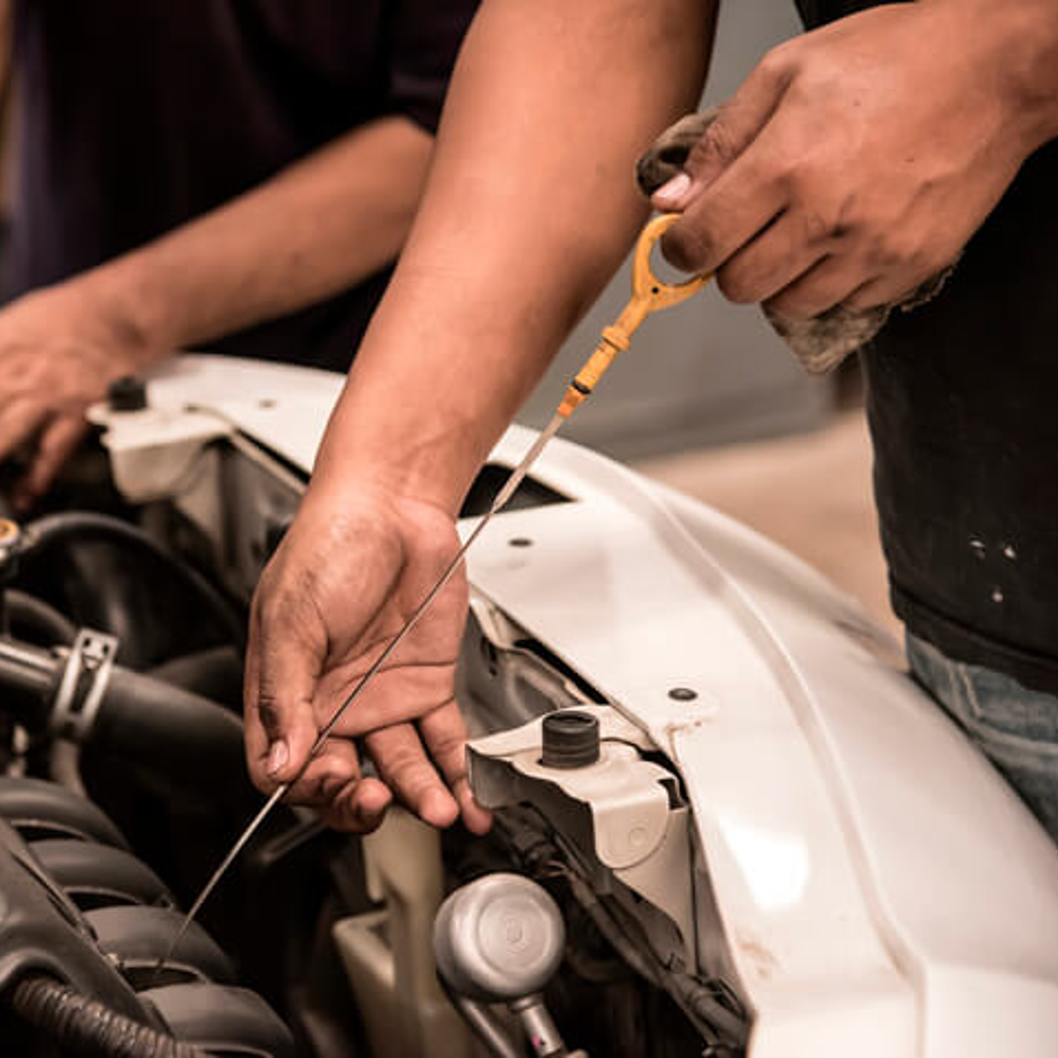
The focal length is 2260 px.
Q: Measure the metal bracket at pixel <600, 808> to the metal dipstick rod at pixel <576, 392>, straight line. Report lengths in centimetres.
A: About 22.8 centimetres apart.
Q: farther from camera: the metal bracket at pixel <600, 808> or the metal dipstick rod at pixel <576, 392>?
A: The metal dipstick rod is deeper.
